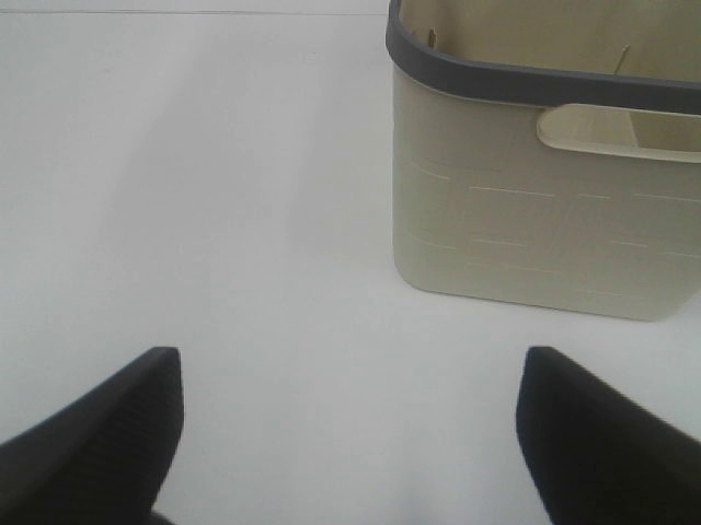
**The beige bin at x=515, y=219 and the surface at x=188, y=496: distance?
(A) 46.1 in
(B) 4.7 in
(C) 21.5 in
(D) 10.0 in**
D

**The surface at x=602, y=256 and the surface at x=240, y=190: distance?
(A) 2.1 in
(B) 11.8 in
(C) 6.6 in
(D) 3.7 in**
B

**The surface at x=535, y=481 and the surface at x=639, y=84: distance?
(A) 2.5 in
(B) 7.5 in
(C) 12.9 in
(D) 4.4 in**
B

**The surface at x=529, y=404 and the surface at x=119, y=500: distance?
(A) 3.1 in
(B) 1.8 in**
A

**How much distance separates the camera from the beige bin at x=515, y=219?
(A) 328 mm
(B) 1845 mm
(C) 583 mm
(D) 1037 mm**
A

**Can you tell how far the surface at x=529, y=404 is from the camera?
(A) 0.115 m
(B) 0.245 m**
A

